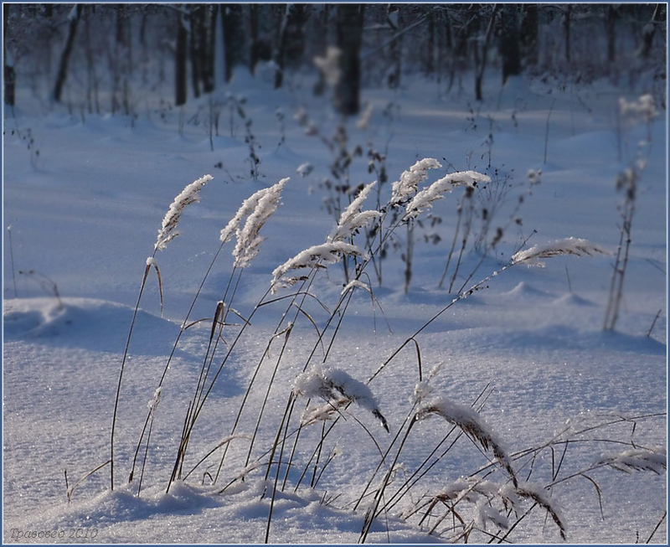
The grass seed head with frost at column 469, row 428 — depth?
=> roughly 1.86 m
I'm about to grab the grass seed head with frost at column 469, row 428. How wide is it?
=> roughly 0.04 m
